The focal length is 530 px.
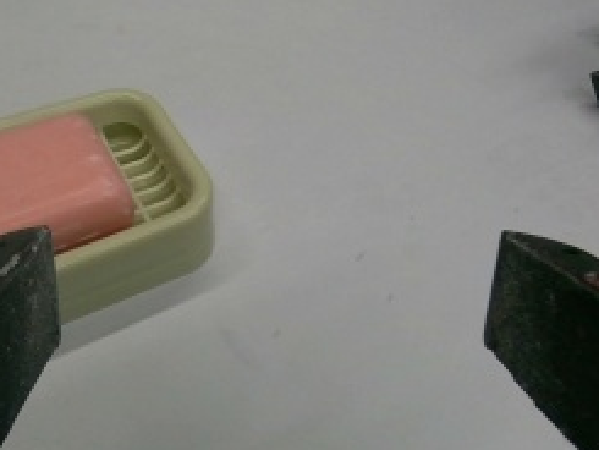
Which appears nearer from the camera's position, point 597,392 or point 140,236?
point 597,392

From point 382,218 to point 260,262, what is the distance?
64 millimetres

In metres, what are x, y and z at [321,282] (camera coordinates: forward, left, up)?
(0.225, -0.008, -0.024)

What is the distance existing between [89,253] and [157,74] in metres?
0.150

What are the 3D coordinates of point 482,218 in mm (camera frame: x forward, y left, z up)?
(265, -85, 3)

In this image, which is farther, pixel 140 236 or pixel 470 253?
pixel 470 253

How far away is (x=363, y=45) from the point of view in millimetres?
342

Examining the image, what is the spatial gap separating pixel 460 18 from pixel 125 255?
30.3 cm

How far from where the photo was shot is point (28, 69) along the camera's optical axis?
27.6 centimetres

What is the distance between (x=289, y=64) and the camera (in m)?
0.317

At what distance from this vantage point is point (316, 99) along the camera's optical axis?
30.1cm

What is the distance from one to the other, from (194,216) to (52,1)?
22.2cm

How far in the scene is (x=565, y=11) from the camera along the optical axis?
41.3cm

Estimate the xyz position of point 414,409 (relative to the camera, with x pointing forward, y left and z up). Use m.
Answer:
(0.199, -0.041, -0.067)

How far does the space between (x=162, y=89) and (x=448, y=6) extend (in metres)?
0.221

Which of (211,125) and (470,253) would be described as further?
(211,125)

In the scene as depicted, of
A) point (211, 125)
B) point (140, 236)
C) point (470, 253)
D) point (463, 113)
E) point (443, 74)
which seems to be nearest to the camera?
point (140, 236)

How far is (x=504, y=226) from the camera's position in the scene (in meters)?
0.265

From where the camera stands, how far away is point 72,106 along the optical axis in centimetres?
21.9

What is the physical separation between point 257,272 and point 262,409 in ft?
0.188

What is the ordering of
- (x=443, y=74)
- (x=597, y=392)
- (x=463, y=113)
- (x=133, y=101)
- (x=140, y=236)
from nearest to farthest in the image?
(x=597, y=392), (x=140, y=236), (x=133, y=101), (x=463, y=113), (x=443, y=74)

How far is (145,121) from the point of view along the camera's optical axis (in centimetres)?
22.7

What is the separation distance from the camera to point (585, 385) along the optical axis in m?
0.080
